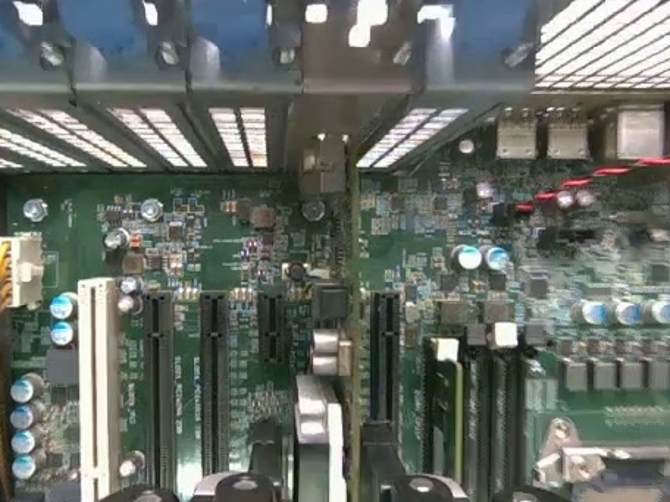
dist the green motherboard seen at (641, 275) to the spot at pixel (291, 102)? 171 mm
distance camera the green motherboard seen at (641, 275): 225 mm
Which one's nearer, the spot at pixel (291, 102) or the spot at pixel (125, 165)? the spot at pixel (291, 102)
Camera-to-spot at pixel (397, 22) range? 102 mm
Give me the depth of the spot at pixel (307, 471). 126 mm
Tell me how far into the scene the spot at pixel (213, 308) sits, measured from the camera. 207 mm
